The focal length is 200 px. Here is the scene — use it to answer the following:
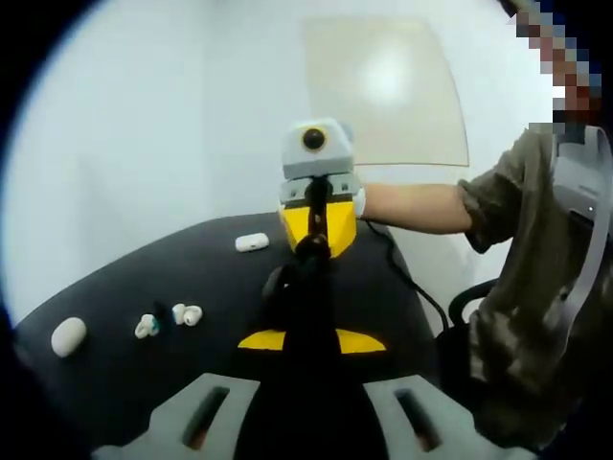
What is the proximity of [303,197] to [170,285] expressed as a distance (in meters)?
0.21

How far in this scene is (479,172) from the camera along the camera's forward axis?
56.5 centimetres

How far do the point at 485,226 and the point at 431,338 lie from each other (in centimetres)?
26.0

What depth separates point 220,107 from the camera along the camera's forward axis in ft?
2.20

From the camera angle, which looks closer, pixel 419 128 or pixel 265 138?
pixel 419 128

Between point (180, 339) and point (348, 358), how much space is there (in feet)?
0.44

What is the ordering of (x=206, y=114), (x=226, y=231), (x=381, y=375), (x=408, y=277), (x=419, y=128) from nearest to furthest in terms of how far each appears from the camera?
(x=381, y=375)
(x=408, y=277)
(x=226, y=231)
(x=419, y=128)
(x=206, y=114)

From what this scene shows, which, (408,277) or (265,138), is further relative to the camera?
(265,138)

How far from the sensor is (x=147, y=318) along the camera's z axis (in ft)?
0.41

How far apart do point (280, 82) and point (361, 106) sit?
1.063 feet

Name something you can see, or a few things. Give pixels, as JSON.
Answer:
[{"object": "black table", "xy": [115, 383]}, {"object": "white oval case", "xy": [68, 335]}, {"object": "black cable", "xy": [424, 294]}]

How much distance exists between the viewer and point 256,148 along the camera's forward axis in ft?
2.32

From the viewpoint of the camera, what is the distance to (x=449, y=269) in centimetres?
66.1

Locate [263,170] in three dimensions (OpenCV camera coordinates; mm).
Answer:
(-185, -247, 730)

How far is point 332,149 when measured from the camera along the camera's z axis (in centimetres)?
19.6

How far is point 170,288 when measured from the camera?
0.21 meters

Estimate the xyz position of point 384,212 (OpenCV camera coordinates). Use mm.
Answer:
(107, -34, 286)

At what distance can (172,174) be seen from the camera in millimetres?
599
